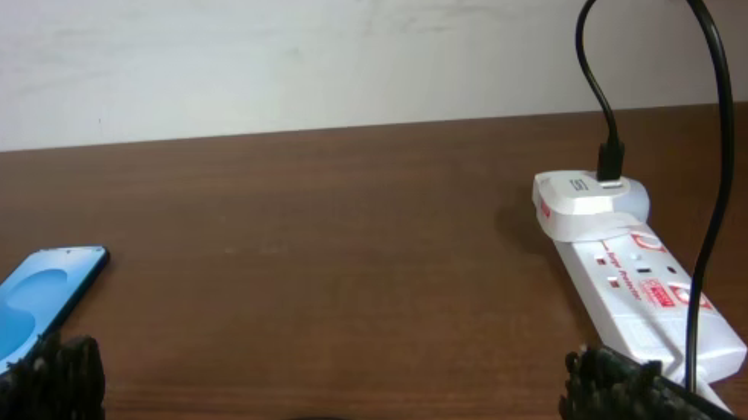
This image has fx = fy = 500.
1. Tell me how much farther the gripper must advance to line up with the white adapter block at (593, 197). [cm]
Approximately 23.6 cm.
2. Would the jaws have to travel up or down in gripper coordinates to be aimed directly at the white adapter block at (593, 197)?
Down.
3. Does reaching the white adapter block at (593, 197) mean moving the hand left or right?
Right.
